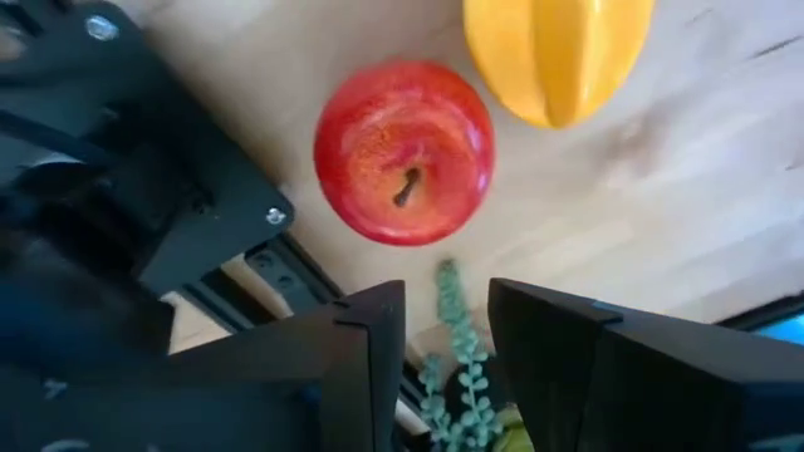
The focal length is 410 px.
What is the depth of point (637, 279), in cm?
32.0
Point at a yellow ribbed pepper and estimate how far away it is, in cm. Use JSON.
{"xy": [559, 52], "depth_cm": 15.8}
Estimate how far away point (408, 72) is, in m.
0.16
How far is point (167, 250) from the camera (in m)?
0.21
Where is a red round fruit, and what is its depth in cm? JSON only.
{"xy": [402, 151], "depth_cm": 15.5}
